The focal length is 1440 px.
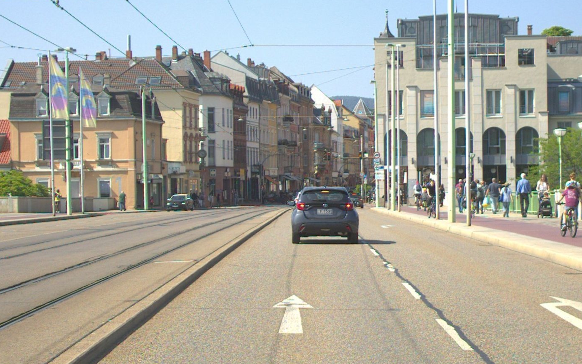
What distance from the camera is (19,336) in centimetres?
1344

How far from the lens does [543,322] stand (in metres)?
15.7

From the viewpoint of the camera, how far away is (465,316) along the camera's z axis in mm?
16406

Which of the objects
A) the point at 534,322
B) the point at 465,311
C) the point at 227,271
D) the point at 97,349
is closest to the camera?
the point at 97,349

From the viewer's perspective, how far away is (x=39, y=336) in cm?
1343

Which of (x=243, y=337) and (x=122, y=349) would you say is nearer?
(x=122, y=349)

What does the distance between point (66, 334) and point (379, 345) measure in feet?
9.60

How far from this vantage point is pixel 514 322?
623 inches

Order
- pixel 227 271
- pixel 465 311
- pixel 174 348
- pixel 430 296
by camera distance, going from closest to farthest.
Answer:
pixel 174 348, pixel 465 311, pixel 430 296, pixel 227 271

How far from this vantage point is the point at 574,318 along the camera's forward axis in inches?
638

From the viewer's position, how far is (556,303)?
59.5 feet

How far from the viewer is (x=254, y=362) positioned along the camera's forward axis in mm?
12070

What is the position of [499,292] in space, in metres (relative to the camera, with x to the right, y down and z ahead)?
(2.89, 1.53, 19.96)

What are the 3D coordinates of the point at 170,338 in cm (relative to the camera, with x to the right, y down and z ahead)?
(-116, 151, 1398)

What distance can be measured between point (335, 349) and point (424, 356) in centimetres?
93

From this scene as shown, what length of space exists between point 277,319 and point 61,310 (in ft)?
8.00

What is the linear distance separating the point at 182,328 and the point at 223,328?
418 millimetres

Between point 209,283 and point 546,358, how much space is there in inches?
366

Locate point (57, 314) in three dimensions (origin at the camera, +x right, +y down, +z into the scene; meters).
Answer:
(-2.52, 1.42, 15.72)

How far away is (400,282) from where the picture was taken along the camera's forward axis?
71.2ft

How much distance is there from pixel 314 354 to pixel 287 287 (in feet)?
26.0

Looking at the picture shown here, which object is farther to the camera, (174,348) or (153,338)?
(153,338)
